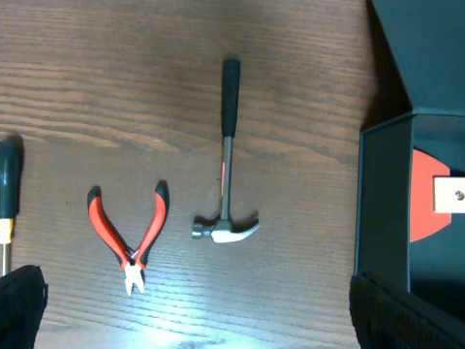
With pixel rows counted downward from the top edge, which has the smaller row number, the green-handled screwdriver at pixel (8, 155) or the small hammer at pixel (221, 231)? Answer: The green-handled screwdriver.
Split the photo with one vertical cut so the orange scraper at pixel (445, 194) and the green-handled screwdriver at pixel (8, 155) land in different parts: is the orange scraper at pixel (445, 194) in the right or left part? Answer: Right.
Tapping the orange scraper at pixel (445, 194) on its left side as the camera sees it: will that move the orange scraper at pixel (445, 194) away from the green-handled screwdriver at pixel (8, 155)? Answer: Yes.
